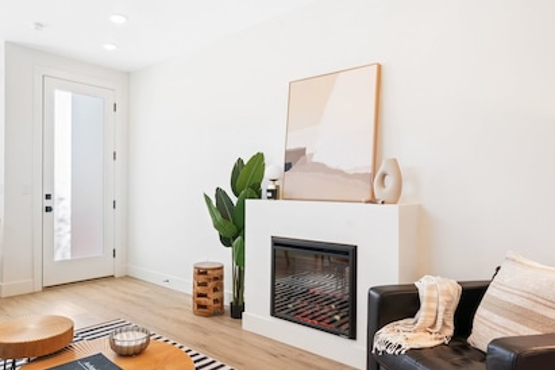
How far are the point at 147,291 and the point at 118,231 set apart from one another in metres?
1.06

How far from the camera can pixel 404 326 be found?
2108 mm

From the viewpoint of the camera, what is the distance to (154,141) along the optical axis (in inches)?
184

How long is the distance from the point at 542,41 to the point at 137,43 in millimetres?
3415

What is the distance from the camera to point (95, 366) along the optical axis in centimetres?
152

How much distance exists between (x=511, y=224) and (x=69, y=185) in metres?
4.28

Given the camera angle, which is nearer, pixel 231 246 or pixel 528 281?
pixel 528 281

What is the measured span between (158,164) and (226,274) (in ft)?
5.42

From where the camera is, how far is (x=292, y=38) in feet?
11.4

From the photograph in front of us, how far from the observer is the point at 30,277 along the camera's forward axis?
3996 millimetres

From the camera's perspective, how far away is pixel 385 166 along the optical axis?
272cm

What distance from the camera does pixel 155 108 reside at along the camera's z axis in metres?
4.67

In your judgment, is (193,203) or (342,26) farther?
(193,203)

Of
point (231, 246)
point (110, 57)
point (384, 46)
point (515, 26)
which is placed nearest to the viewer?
point (515, 26)

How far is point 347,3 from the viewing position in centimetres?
316

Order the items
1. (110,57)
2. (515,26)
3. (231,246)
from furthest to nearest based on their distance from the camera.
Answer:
(110,57) → (231,246) → (515,26)

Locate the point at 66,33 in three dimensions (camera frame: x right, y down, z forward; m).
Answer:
(-2.11, -1.52, 3.65)

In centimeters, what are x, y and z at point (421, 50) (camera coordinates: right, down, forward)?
(94, -90, 283)

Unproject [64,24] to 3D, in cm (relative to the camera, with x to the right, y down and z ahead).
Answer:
(-203, -152, 347)

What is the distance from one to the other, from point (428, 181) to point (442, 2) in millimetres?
1167

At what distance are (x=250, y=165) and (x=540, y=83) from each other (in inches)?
79.2

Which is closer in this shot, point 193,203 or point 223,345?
point 223,345

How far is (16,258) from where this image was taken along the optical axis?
388 cm
